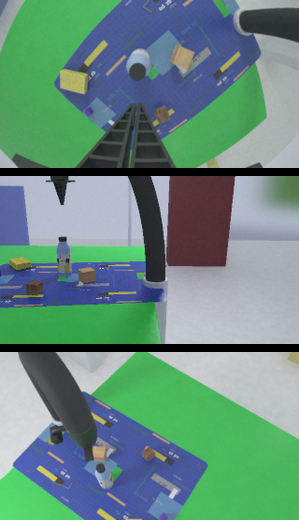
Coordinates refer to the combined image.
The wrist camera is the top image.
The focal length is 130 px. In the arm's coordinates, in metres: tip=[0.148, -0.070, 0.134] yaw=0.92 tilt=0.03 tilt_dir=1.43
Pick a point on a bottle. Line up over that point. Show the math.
Bottle: pixel (139, 68)
Spot straight below the gripper: (140, 70)
Error right in the image ≈ -0.002 m
Error up in the image ≈ 0.003 m
Image right, in the arm's axes = (cos(yaw), sin(yaw)) = (cos(0.92), sin(0.92)) = (0.606, 0.796)
Image up, in the arm's axes = (-sin(yaw), cos(yaw)) = (-0.796, 0.606)
Move = error right × image right + error up × image up = -0.002 × (0.606, 0.796) + 0.003 × (-0.796, 0.606) = (-0.004, 0.000) m
Target = tip + move = (0.148, -0.070) + (-0.004, 0.000) = (0.144, -0.070) m
Length of the move = √((-0.004)² + 0.000²) = 0.004 m
Lined up before moving (within 0.02 m)? 0.004 < 0.02, so yes
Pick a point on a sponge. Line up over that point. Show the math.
Sponge: pixel (74, 80)
Spot straight below the gripper: (140, 70)
Error right in the image ≈ -0.200 m
Error up in the image ≈ -0.058 m
Image right, in the arm's axes = (cos(yaw), sin(yaw)) = (cos(0.92), sin(0.92)) = (0.606, 0.796)
Image up, in the arm's axes = (-sin(yaw), cos(yaw)) = (-0.796, 0.606)
Move = error right × image right + error up × image up = -0.200 × (0.606, 0.796) + (-0.058) × (-0.796, 0.606) = (-0.075, -0.194) m
Target = tip + move = (0.148, -0.070) + (-0.075, -0.194) = (0.073, -0.264) m
Length of the move = √((-0.075)² + (-0.194)²) = 0.208 m
Lined up before moving (within 0.02 m)? 0.208 ≥ 0.02, so no
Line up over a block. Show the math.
Block: pixel (181, 57)
Spot straight below the gripper: (140, 70)
Error right in the image ≈ 0.102 m
Error up in the image ≈ 0.006 m
Image right, in the arm's axes = (cos(yaw), sin(yaw)) = (cos(0.92), sin(0.92)) = (0.606, 0.796)
Image up, in the arm's axes = (-sin(yaw), cos(yaw)) = (-0.796, 0.606)
Move = error right × image right + error up × image up = 0.102 × (0.606, 0.796) + 0.006 × (-0.796, 0.606) = (0.057, 0.085) m
Target = tip + move = (0.148, -0.070) + (0.057, 0.085) = (0.205, 0.015) m
Length of the move = √(0.057² + 0.085²) = 0.102 m
Lined up before moving (within 0.02 m)? 0.102 ≥ 0.02, so no
